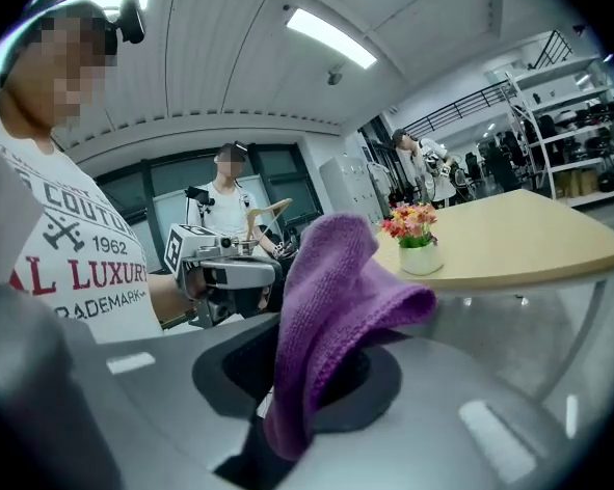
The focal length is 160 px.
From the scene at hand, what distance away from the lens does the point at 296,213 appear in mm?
2906

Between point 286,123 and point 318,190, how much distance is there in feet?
4.68

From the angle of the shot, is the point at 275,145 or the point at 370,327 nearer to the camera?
the point at 370,327

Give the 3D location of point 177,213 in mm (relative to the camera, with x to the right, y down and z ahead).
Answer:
(-1939, -450, 1908)

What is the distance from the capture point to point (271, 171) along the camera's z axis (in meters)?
2.70

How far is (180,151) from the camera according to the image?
5.843 ft

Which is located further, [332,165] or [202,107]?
[332,165]

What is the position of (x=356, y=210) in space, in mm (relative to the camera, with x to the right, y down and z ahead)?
(849, -584, 2577)

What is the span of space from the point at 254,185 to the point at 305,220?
113.4 cm

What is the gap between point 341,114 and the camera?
2779mm

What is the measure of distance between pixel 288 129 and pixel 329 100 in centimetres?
96.8

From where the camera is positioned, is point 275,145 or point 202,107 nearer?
point 202,107

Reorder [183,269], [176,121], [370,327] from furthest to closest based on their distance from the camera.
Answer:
[176,121] > [183,269] > [370,327]

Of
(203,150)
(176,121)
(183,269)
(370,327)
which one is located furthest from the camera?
(203,150)

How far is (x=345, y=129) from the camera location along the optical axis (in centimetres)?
319.0

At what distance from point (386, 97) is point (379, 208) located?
7.603ft

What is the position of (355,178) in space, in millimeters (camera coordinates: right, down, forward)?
(903, -1214, 2677)

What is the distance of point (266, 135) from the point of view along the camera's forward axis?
2.31 metres

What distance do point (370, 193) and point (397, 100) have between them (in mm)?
2025

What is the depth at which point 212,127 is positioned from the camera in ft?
5.59

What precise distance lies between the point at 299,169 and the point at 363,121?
1843 mm

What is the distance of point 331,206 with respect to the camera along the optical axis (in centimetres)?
290.2

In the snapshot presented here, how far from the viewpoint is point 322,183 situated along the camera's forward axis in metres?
2.85
